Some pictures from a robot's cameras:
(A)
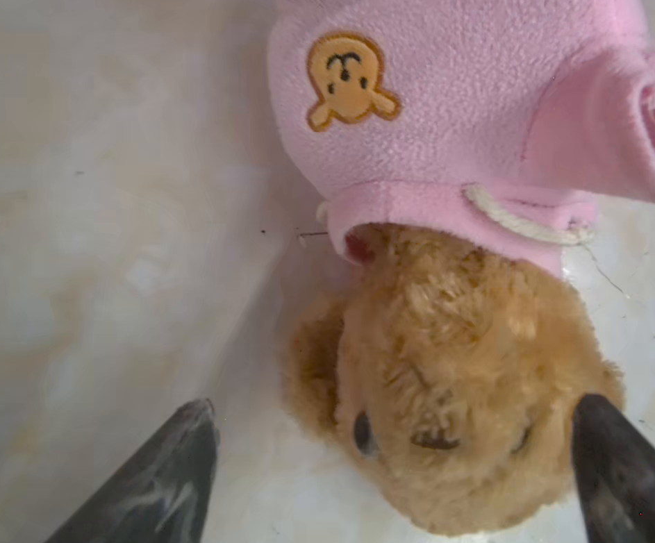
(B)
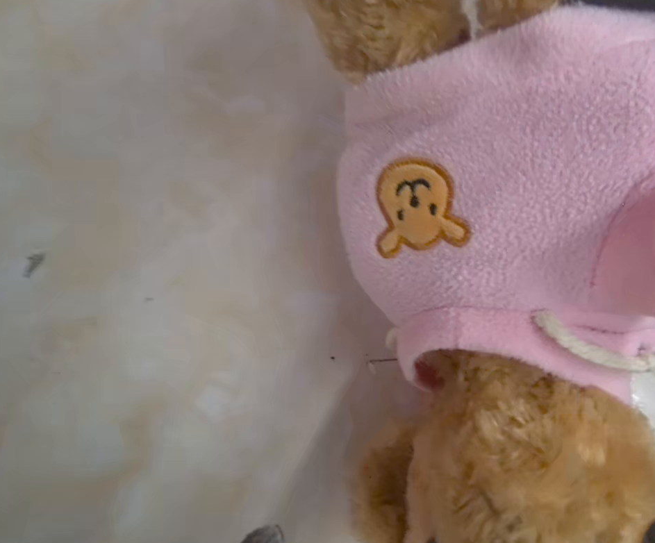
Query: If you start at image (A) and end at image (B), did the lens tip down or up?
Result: up
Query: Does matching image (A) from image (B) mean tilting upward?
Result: no
